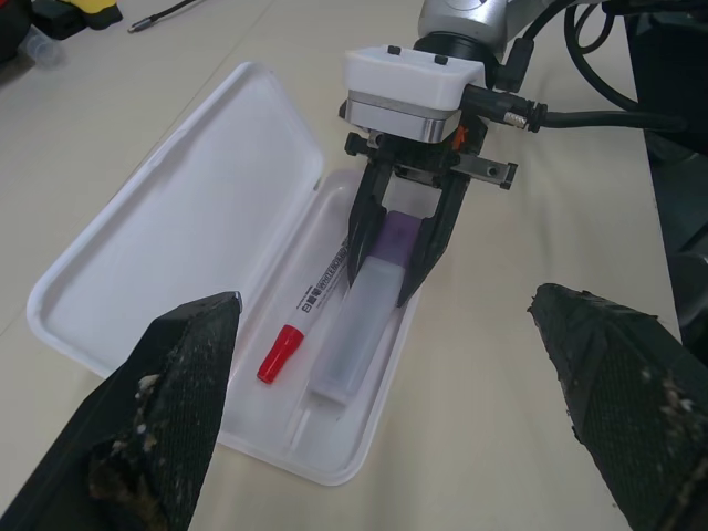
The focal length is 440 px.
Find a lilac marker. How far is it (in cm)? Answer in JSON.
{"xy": [347, 353], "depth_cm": 22.6}
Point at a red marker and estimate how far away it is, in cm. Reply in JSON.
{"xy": [313, 301], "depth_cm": 25.3}
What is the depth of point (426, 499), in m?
0.202
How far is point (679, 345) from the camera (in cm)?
6.9
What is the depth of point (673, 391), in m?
0.061
